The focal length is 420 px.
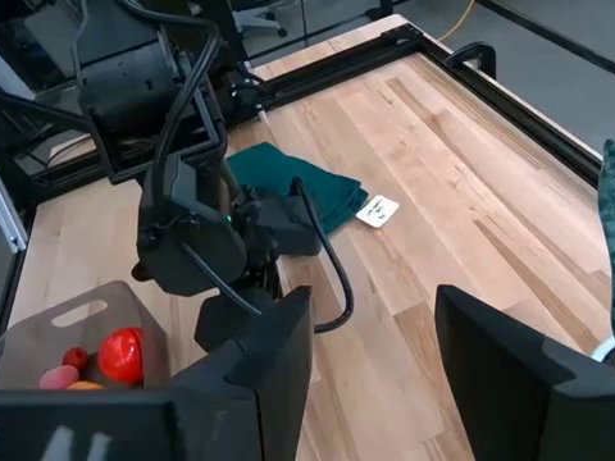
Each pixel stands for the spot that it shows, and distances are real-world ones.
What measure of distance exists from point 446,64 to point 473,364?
2.267ft

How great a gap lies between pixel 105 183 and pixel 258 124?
0.279m

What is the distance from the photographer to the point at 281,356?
72 millimetres

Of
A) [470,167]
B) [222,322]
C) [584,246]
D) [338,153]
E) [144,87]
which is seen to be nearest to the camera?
[144,87]

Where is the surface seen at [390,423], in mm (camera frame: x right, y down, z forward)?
(72, 166, 353)

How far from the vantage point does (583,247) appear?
1.331ft

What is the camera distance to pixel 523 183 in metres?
0.482

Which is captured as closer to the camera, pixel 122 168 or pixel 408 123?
pixel 122 168

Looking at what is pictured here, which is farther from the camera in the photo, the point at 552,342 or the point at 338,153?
the point at 338,153

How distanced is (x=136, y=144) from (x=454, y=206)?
35.4 cm

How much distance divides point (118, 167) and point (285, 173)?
13.08 inches

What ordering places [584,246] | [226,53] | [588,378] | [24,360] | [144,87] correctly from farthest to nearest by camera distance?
[226,53] > [24,360] > [584,246] > [144,87] > [588,378]

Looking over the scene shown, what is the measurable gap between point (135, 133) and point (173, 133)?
34mm

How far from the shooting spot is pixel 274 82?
78.8 cm

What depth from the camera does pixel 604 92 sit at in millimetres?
1794

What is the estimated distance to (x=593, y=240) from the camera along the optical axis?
1.337 feet

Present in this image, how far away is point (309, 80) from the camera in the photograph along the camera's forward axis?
2.497 ft

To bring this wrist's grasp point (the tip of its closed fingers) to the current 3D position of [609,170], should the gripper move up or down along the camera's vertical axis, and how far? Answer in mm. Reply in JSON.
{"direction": "up", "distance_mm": 50}

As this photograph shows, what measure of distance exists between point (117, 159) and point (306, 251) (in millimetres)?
169

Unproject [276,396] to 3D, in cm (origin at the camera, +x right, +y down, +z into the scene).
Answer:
(-0.5, 2.7, 6.9)

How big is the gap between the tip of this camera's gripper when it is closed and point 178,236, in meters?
0.177

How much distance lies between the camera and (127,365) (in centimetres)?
42.1

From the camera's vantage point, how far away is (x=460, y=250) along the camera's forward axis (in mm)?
446

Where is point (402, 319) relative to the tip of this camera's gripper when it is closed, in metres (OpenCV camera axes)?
(0.077, 0.071, 0.305)

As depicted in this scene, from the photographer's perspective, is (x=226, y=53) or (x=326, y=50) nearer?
(x=226, y=53)

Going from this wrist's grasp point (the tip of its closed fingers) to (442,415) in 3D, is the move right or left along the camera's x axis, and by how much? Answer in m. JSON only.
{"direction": "right", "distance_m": 0.096}

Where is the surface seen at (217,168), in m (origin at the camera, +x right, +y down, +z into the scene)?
(-0.065, -0.045, 0.307)
